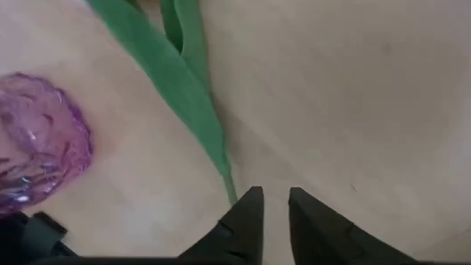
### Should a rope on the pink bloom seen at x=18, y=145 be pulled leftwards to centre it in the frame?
no

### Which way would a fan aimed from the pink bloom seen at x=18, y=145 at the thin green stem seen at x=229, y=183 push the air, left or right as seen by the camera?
right

